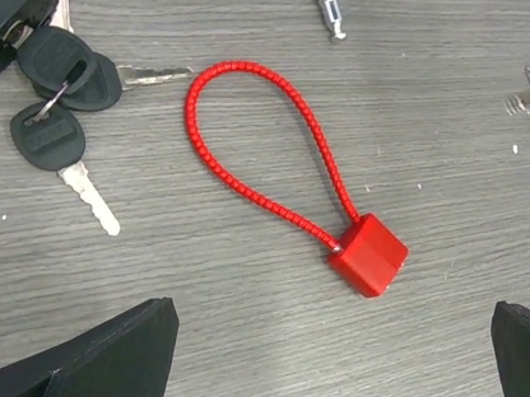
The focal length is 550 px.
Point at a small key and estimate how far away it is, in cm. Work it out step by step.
Pixel: (55, 55)
Opposite edges: (35, 87), (75, 36)
Apparent size = sqrt((75 - 35)^2 + (87 - 36)^2) = 65 px
Actual size: about 2.7 cm
Depth = focal length * actual size / apparent size = 550 * 2.7 / 65 = 22.8 cm
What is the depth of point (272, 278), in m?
0.28
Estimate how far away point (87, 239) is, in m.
0.24
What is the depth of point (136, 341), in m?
0.12
